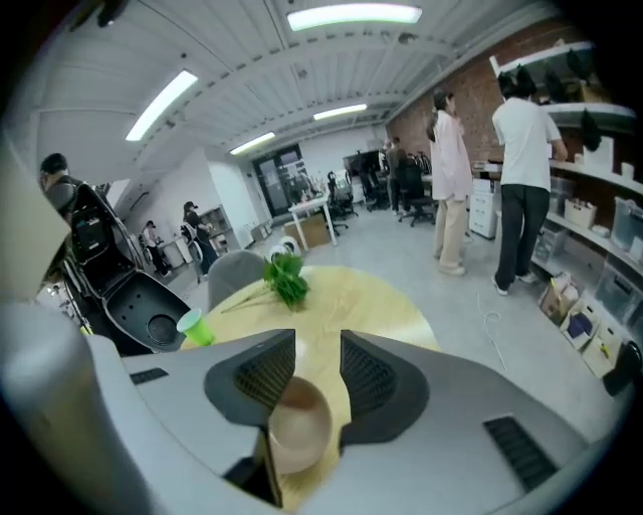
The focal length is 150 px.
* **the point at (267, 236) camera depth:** 4.53 m.
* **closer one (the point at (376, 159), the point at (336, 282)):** The point at (336, 282).
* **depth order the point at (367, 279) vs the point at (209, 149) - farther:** The point at (209, 149).
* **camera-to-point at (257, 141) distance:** 2.99 m.
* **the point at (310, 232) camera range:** 2.57 m.
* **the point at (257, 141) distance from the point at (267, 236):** 2.67 m.
